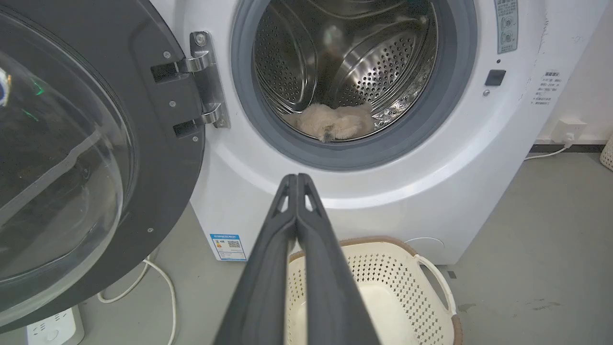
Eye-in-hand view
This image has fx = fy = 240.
> Distance of pixel <389, 67> from the lens? Roughly is fine.
That's 68cm.
> pixel <364, 30> vs pixel <391, 156>, which is further away
Pixel <364, 30> is further away.
> Give the 3D distance separating pixel <237, 179> and pixel <106, 191>. Roughly is fine.
About 22cm.
> Measure the straight-line distance from pixel <133, 164> to pixel <389, 67>. Roughly is fine.
~68cm
> Which one is deeper in the image, pixel <237, 179> or pixel <106, 191>?
Pixel <237, 179> is the more distant one.
> Let me know the depth of pixel <133, 164>. Roughly is fine.
Somewhere near 29cm.
